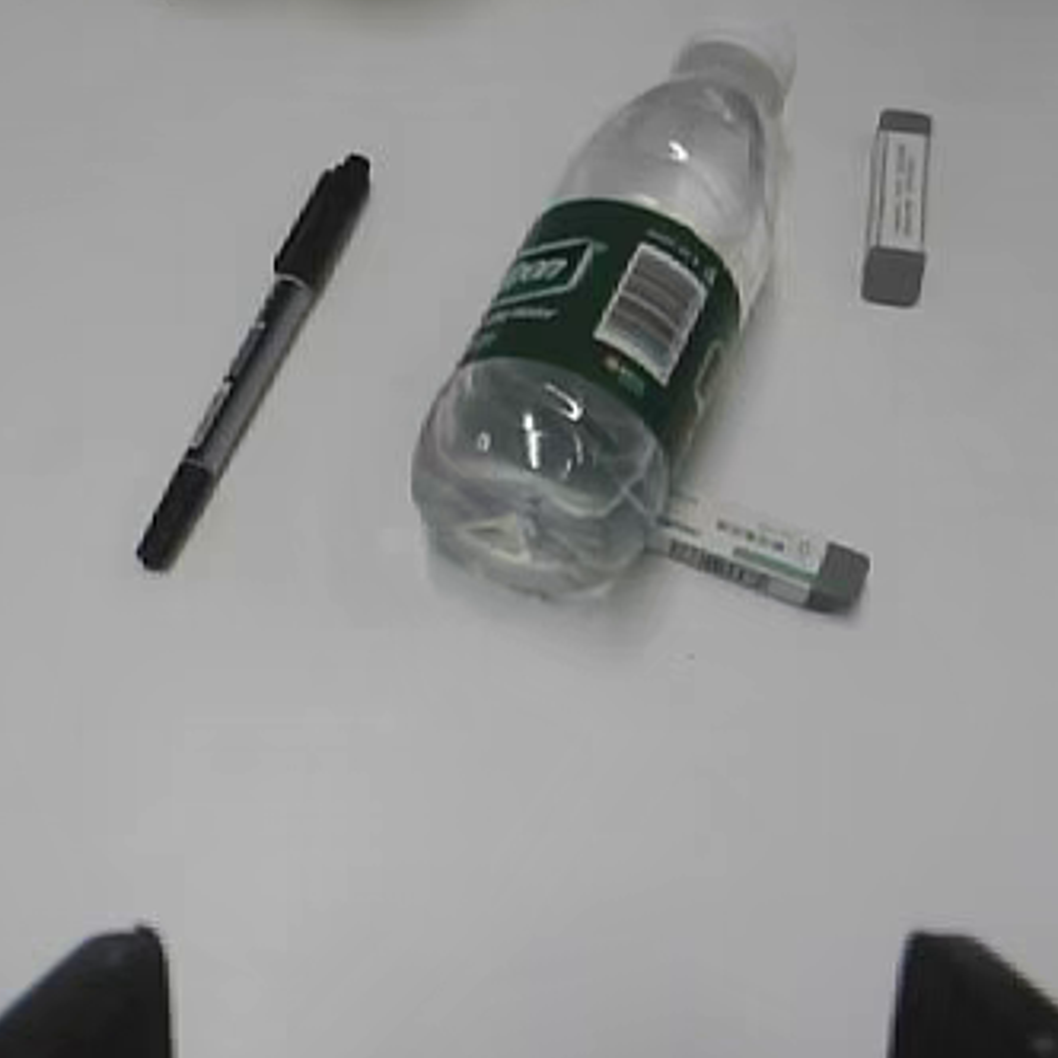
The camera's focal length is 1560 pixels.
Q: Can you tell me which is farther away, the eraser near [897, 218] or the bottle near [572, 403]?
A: eraser
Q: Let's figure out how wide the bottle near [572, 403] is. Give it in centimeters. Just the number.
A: 5
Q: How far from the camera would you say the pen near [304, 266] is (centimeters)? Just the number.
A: 42
